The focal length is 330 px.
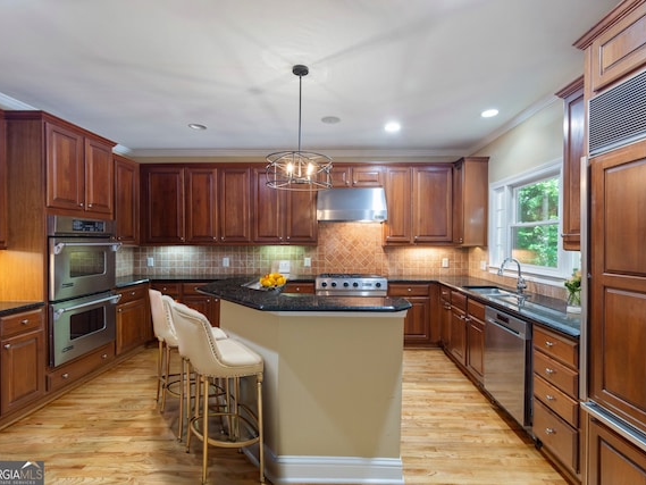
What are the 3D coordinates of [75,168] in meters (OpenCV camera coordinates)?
(-2.28, -0.68, 3.17)

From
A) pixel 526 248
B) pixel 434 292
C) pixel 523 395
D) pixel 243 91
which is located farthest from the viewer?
pixel 434 292

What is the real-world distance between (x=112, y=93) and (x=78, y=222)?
3.93 ft

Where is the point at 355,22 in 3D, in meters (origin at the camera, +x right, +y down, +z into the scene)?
(0.20, -1.32, 1.99)

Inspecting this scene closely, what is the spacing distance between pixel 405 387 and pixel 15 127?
405 cm

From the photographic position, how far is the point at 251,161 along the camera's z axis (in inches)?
189

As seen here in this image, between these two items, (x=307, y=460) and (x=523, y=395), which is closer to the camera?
(x=307, y=460)

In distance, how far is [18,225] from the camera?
2.84 meters

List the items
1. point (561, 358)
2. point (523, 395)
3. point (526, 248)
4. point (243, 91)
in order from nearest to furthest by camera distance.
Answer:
1. point (561, 358)
2. point (523, 395)
3. point (243, 91)
4. point (526, 248)

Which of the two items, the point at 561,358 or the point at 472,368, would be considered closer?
the point at 561,358

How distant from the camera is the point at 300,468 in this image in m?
1.92

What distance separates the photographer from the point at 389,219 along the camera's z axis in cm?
452

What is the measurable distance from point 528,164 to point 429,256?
185cm

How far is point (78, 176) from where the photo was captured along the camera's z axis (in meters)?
3.22

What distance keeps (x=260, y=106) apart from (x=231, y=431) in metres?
2.77

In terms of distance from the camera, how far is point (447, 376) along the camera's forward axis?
11.2 ft

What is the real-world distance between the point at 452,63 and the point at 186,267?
420 cm

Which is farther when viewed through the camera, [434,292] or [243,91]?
[434,292]

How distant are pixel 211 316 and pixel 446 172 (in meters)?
3.66

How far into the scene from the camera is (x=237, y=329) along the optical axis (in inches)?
91.3

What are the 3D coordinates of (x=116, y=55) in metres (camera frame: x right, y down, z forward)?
(-1.45, -1.32, 2.40)

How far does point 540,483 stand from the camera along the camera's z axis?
191 centimetres

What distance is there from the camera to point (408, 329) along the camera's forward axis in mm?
4239
